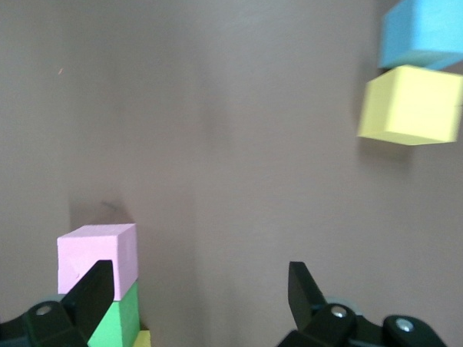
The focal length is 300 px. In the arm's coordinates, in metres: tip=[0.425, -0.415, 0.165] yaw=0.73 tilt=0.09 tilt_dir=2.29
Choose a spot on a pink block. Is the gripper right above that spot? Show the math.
Pink block: pixel (91, 243)
Where the gripper would land: (211, 221)
Offset right in the picture ≈ -0.109 m
Offset up in the picture ≈ -0.007 m
Picture right, in the arm's axes = (cos(yaw), sin(yaw)) = (cos(0.73), sin(0.73)) = (0.745, 0.667)
Picture up, in the arm's axes = (-sin(yaw), cos(yaw)) = (-0.667, 0.745)
Move = offset right × picture right + offset up × picture up = -0.109 × (0.745, 0.667) + (-0.007) × (-0.667, 0.745) = (-0.077, -0.078) m
Target = tip + move = (0.425, -0.415) + (-0.077, -0.078) = (0.348, -0.493) m
Distance to move = √((-0.077)² + (-0.078)²) = 0.110 m
Lined up (within 0.02 m)? 0.110 ≥ 0.02, so no
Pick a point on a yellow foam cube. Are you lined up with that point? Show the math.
Yellow foam cube: pixel (412, 103)
Where the gripper would land: (211, 221)
Offset right in the picture ≈ 0.188 m
Offset up in the picture ≈ 0.116 m
Picture right, in the arm's axes = (cos(yaw), sin(yaw)) = (cos(0.73), sin(0.73)) = (0.745, 0.667)
Picture up, in the arm's axes = (-sin(yaw), cos(yaw)) = (-0.667, 0.745)
Move = offset right × picture right + offset up × picture up = 0.188 × (0.745, 0.667) + 0.116 × (-0.667, 0.745) = (0.063, 0.212) m
Target = tip + move = (0.425, -0.415) + (0.063, 0.212) = (0.488, -0.203) m
Distance to move = √(0.063² + 0.212²) = 0.221 m
Lined up (within 0.02 m)? 0.221 ≥ 0.02, so no
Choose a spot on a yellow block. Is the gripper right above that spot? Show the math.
Yellow block: pixel (144, 335)
Where the gripper would land: (211, 221)
Offset right in the picture ≈ -0.077 m
Offset up in the picture ≈ -0.125 m
Picture right, in the arm's axes = (cos(yaw), sin(yaw)) = (cos(0.73), sin(0.73)) = (0.745, 0.667)
Picture up, in the arm's axes = (-sin(yaw), cos(yaw)) = (-0.667, 0.745)
Move = offset right × picture right + offset up × picture up = -0.077 × (0.745, 0.667) + (-0.125) × (-0.667, 0.745) = (0.026, -0.144) m
Target = tip + move = (0.425, -0.415) + (0.026, -0.144) = (0.451, -0.559) m
Distance to move = √(0.026² + (-0.144)²) = 0.146 m
Lined up (within 0.02 m)? 0.146 ≥ 0.02, so no
